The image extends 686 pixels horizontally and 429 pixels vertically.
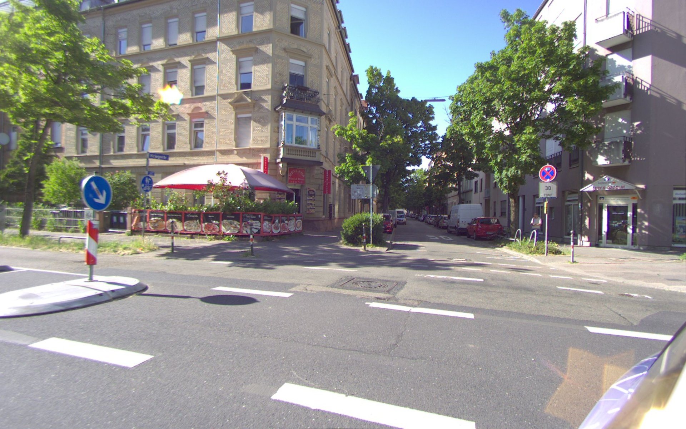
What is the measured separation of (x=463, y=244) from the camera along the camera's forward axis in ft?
58.6

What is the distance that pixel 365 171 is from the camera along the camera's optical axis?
14987mm

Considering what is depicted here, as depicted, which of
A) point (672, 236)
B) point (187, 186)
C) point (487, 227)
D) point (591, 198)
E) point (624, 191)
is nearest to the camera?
point (672, 236)

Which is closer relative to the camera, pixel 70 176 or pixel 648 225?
pixel 648 225

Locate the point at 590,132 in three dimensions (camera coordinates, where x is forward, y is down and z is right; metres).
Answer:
(15.43, -3.27, 10.95)

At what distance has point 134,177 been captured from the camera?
2586 cm

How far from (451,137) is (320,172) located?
8.60 meters

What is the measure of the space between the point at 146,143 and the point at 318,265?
22.9 meters

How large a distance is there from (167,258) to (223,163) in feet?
32.5

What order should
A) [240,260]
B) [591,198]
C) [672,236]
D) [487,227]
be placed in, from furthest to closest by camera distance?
1. [487,227]
2. [591,198]
3. [672,236]
4. [240,260]

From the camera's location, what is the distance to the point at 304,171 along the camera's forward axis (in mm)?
23102

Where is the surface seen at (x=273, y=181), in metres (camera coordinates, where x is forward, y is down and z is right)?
(20.11, -1.56, -3.68)

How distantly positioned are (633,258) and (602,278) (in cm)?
494

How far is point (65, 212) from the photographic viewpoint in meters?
19.7

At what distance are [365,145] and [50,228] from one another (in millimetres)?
18201

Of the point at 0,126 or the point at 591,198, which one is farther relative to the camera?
the point at 0,126

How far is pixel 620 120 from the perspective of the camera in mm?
16941

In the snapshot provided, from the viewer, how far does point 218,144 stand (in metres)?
23.4

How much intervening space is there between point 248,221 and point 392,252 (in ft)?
22.1

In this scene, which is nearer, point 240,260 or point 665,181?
point 240,260

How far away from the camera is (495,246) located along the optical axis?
17.4 m

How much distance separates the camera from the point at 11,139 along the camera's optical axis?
3098 centimetres

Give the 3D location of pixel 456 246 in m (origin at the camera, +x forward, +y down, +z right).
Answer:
(16.19, 1.60, 5.37)
